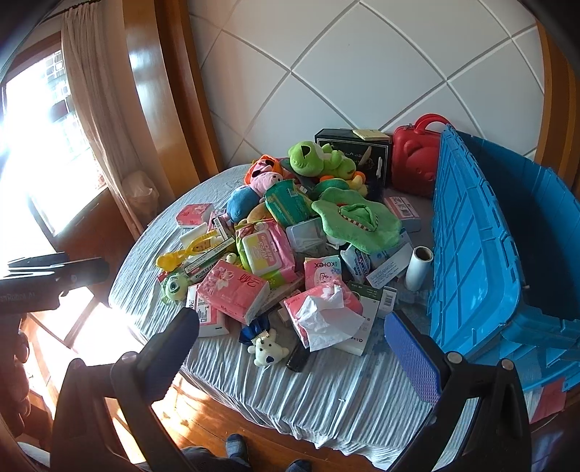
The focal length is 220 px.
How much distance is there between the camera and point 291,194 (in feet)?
1.708

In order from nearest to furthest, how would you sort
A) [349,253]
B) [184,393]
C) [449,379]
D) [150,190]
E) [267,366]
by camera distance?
1. [449,379]
2. [267,366]
3. [349,253]
4. [184,393]
5. [150,190]

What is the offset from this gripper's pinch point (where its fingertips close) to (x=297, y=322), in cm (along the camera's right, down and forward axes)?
(1.1, 8.6, 21.8)

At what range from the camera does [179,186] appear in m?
1.212

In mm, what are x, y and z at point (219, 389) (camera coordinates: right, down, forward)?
(-134, 274, 348)

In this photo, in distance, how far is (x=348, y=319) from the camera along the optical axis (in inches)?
13.01

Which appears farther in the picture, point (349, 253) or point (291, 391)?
point (349, 253)

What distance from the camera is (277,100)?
0.802 meters

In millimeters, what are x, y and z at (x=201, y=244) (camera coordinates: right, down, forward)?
(-242, -6, 581)

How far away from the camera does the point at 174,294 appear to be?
476 mm

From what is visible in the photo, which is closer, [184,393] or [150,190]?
[184,393]

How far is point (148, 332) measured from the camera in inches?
17.58

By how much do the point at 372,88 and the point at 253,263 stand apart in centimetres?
73.7

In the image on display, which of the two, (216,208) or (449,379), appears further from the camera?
(216,208)

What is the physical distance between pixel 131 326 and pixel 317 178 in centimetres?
68.8

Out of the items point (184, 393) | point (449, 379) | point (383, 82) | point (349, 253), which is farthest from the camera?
point (184, 393)

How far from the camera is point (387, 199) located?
24.27 inches

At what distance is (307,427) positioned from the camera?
283 millimetres

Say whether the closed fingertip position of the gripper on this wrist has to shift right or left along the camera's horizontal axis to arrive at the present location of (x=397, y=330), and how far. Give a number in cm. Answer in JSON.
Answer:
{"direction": "right", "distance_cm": 5.1}

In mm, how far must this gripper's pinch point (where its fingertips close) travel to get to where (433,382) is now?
89

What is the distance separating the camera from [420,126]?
54.8 centimetres

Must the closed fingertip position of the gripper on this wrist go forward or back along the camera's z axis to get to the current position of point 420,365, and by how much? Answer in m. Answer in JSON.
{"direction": "back", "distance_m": 0.061}

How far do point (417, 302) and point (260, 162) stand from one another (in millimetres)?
579

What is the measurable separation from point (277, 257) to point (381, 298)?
0.758 feet

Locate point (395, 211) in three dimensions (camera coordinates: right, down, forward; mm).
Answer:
(294, -95, 568)

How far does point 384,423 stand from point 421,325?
215mm

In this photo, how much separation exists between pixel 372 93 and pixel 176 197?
1.249m
